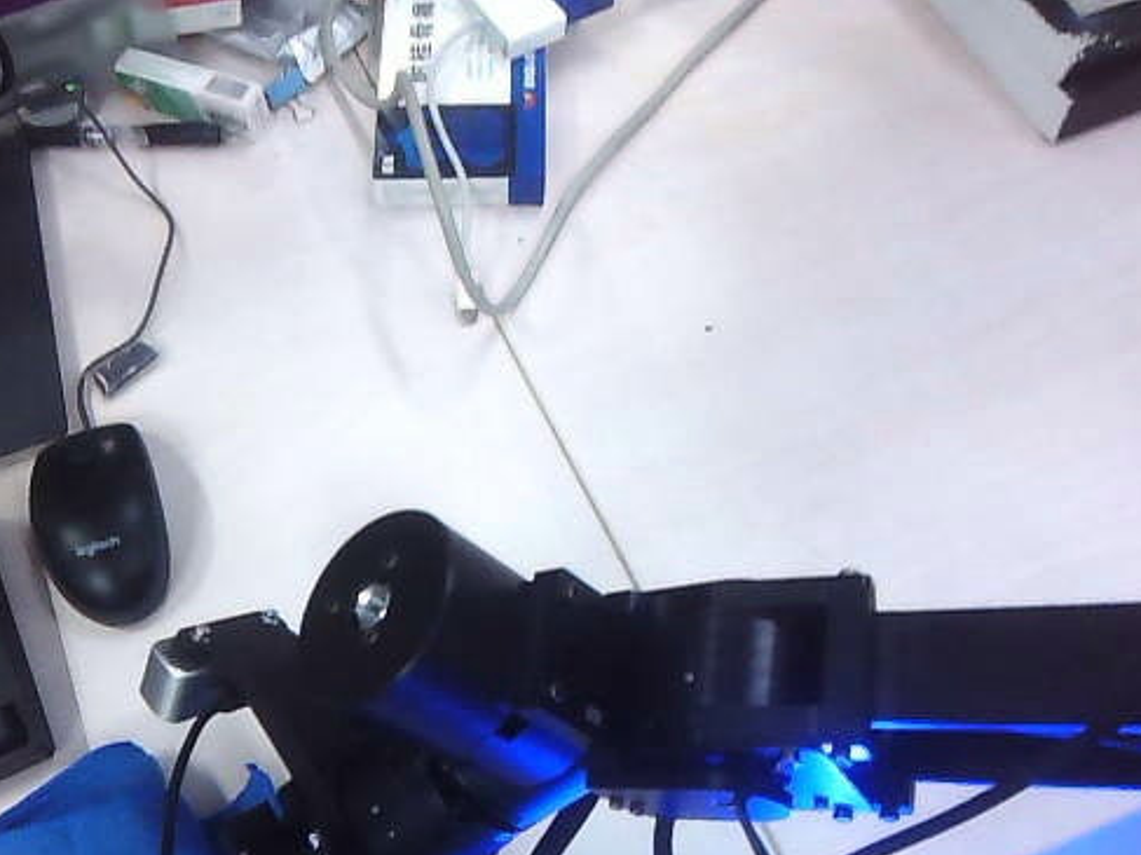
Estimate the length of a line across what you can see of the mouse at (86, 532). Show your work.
Physical size ≈ 5.9 cm
Endpoints: (38, 544), (163, 513)
Size in pixels = √((163 − 38)² + (544 − 513)²) = 129 px
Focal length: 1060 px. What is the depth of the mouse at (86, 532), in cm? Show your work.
Distance = focal length × physical size / size in pixels = 1060 × 5.9 / 129 = 48.5 cm
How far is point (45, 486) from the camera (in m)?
0.520
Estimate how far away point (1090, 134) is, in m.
0.588
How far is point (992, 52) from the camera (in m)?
0.603
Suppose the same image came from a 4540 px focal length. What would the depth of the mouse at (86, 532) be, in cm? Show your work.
Distance = focal length × physical size / size in pixels = 4540 × 5.9 / 129 = 207.6 cm
